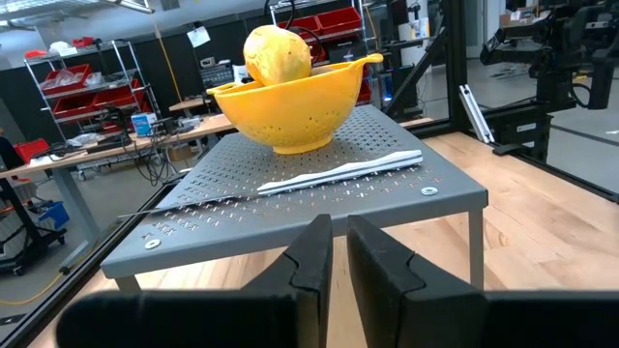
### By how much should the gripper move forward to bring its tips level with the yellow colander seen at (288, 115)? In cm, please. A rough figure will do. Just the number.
17

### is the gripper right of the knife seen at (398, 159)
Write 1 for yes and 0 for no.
0

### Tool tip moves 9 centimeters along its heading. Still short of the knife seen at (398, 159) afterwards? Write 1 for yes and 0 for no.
1

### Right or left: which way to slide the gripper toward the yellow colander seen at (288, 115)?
left

